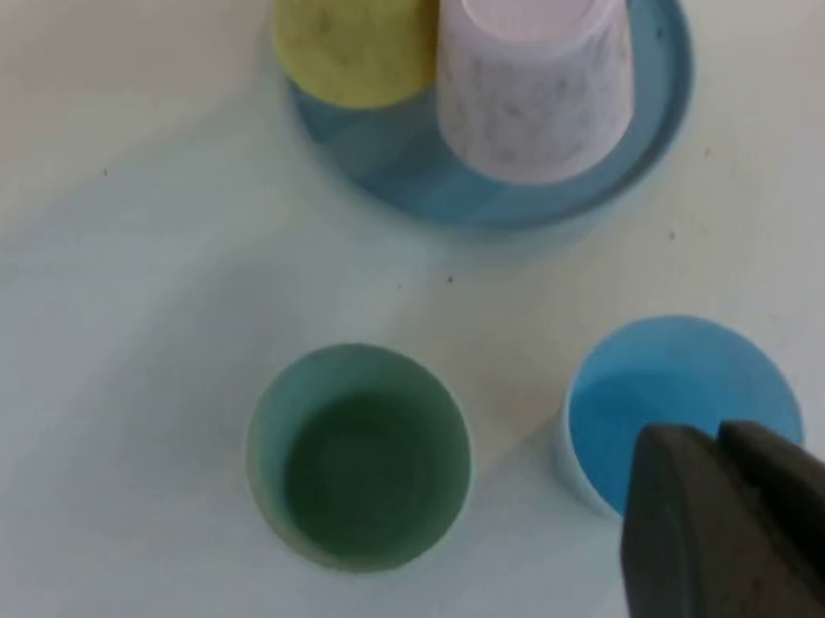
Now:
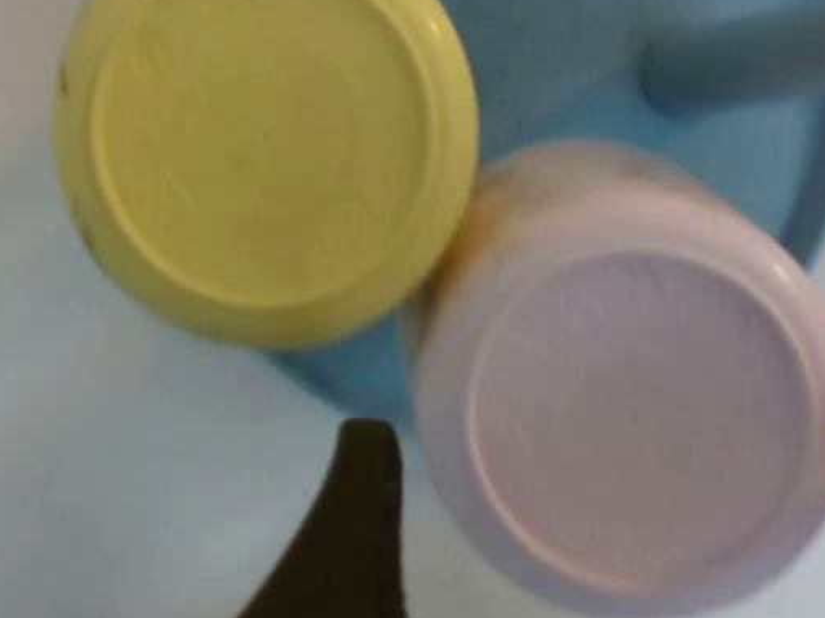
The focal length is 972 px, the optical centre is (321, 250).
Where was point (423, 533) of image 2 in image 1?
[470, 334]
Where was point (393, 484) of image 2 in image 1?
on the gripper
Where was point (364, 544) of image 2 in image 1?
on the gripper
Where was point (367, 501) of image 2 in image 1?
on the gripper
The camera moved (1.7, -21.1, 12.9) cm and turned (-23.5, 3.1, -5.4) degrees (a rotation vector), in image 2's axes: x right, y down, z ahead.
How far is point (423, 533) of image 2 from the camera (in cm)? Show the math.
Same point in image 1: (470, 334)
Lens distortion: small
With the camera's turn undone = (470, 334) rotated by (23.5, -3.1, 5.4) degrees = (432, -63)
Shift in y = -63 − 533 = -596 px
Pixels from centre = -63 − 250 = -313 px
Depth = (focal length × move down − pixels from centre × move ahead) / shift = (972 × (-21.1) − (-313) × 12.9) / (-596) = (-20509.2 − (-4037.7)) / (-596) = -16471.5 / (-596) = 27.6 cm
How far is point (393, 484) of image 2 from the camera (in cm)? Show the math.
Same point in image 1: it moves with the camera, so can't triangulate
Depth by eye ≈ 9.5 cm
